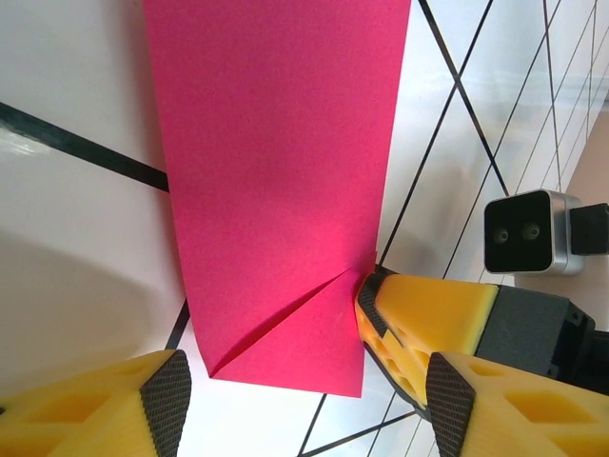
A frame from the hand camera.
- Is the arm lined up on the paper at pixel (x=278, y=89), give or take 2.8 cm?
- nope
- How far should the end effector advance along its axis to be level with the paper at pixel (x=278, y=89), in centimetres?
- 3.6 cm
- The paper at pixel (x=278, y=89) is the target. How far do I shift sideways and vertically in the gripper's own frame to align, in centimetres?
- left by 0.8 cm / up by 6.2 cm
